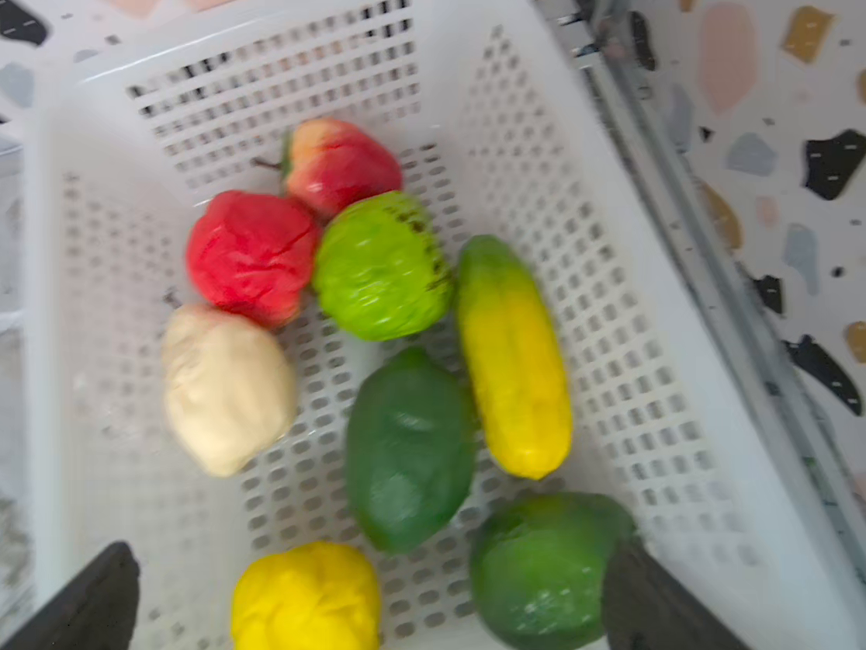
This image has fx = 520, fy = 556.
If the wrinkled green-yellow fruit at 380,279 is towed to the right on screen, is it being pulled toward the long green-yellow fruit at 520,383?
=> yes
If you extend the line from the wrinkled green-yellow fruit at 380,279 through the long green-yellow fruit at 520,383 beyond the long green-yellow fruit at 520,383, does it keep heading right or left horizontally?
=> right
